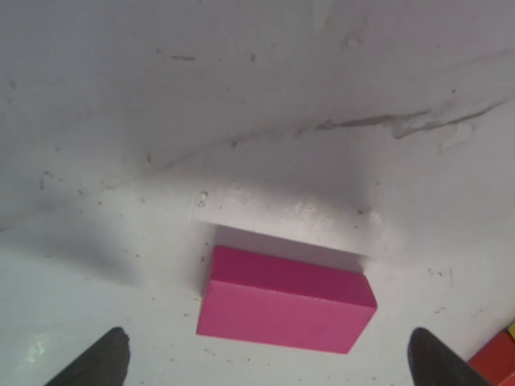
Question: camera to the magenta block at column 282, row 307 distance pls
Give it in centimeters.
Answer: 9.7 cm

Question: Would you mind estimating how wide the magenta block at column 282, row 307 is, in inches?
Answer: 1.2 in

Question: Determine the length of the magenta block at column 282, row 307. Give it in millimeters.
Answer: 60 mm

